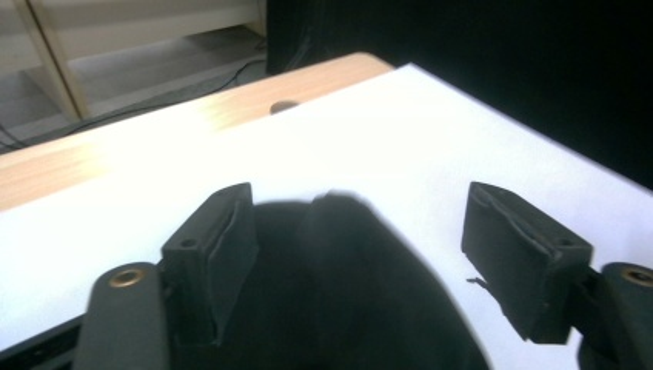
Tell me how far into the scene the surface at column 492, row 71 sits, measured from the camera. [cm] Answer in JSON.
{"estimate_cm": 78.8}
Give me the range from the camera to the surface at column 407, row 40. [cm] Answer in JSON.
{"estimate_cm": 103.5}
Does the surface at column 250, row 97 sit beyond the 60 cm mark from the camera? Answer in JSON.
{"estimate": false}
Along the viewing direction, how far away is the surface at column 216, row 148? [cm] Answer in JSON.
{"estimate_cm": 34.8}
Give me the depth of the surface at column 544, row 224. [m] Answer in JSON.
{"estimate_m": 0.075}
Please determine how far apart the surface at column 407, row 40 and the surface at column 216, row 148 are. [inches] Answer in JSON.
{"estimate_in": 34.7}
